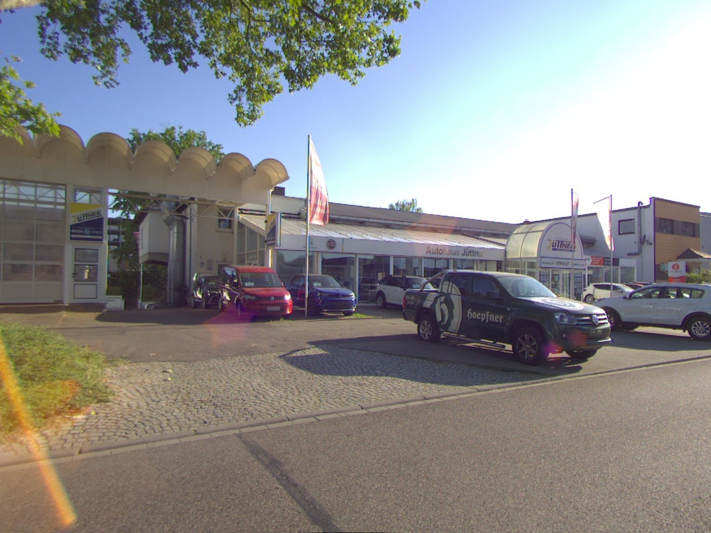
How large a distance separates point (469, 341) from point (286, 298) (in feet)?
21.8

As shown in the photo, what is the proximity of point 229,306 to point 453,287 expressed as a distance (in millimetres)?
10374

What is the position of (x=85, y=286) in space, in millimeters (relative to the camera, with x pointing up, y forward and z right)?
(-723, 16255, -10078)

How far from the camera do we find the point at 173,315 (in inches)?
567

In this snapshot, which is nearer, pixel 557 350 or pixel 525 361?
pixel 525 361

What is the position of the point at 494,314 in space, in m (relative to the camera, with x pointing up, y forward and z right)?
(-0.98, 9.29, 2.94)

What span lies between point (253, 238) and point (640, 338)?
2043 cm

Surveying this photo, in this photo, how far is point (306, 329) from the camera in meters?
11.7

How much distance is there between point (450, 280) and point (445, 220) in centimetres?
2319

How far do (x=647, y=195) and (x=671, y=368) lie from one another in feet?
119

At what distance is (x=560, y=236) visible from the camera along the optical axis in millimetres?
26578

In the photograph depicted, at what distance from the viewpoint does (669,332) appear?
46.6 feet

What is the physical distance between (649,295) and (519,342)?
8.40m

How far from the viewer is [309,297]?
642 inches

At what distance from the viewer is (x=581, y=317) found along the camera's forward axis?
8418 mm

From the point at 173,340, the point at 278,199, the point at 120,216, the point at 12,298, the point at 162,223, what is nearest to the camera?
the point at 173,340

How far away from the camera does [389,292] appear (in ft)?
66.1

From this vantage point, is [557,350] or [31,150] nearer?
[557,350]

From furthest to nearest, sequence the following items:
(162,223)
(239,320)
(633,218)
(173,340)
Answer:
(633,218) > (162,223) > (239,320) > (173,340)

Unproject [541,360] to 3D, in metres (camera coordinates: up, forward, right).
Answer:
(-1.80, 8.70, 3.70)

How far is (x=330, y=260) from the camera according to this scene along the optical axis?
1304 inches

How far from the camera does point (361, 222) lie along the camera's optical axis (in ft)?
96.8

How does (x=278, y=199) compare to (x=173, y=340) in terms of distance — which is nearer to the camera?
(x=173, y=340)
